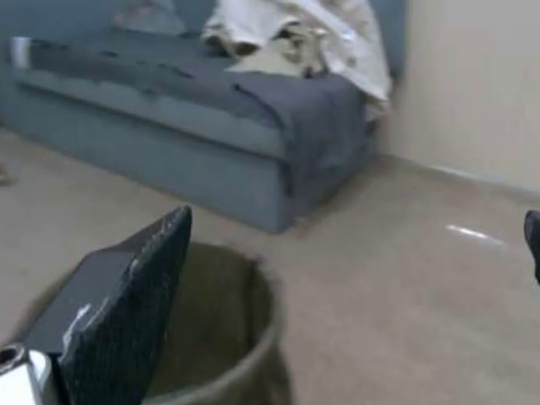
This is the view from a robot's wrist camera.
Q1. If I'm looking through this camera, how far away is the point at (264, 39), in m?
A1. 1.340 meters

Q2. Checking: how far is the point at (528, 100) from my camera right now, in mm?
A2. 1281 millimeters

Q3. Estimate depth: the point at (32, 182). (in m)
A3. 1.300 meters

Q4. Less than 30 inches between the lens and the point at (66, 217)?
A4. No

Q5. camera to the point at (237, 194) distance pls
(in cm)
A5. 110.0 centimeters

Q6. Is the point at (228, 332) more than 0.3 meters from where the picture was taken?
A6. Yes

